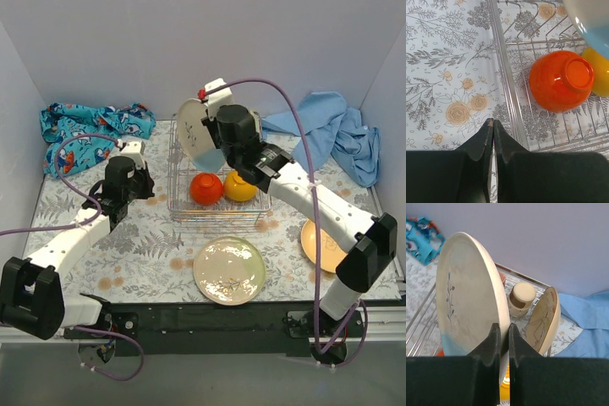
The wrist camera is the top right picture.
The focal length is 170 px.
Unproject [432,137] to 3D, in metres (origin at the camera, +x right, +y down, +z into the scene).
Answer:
(-0.122, 0.059, 0.261)

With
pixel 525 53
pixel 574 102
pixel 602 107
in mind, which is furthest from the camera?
pixel 602 107

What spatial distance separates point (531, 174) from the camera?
0.102ft

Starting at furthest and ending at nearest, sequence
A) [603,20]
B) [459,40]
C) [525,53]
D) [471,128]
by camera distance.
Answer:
[525,53]
[459,40]
[471,128]
[603,20]

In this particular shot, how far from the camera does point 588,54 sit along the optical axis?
32.3 cm

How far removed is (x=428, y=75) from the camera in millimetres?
275

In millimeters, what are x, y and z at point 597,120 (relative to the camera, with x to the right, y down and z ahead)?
(185, 39, 356)

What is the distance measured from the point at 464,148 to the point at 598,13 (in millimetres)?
174

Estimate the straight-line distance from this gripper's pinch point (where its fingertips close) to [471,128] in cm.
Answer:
14.4

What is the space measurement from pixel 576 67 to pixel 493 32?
6.02 inches

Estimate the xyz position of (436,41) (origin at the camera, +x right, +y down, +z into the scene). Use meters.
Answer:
(-0.127, -0.107, 0.289)

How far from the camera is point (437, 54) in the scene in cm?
28.6

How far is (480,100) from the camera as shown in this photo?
0.964 ft

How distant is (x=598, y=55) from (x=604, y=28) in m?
0.151

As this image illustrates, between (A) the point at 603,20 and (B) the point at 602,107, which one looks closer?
(A) the point at 603,20

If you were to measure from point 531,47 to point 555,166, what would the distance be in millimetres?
336

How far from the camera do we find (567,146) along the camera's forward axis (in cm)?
32.7

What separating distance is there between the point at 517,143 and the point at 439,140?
0.695 feet

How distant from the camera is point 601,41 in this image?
178 millimetres

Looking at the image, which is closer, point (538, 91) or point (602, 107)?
point (538, 91)

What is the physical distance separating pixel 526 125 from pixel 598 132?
15.9 centimetres

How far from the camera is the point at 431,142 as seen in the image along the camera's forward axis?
25.9 cm

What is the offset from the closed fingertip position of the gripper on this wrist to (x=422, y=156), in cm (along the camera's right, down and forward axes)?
(-0.4, -0.8, -11.7)

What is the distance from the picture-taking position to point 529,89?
325 millimetres

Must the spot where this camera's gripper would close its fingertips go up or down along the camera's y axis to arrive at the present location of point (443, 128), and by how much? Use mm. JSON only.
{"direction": "down", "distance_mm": 25}

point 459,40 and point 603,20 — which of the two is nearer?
point 603,20

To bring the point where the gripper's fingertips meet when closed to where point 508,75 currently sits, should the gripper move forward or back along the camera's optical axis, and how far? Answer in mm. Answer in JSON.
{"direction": "forward", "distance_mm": 51}
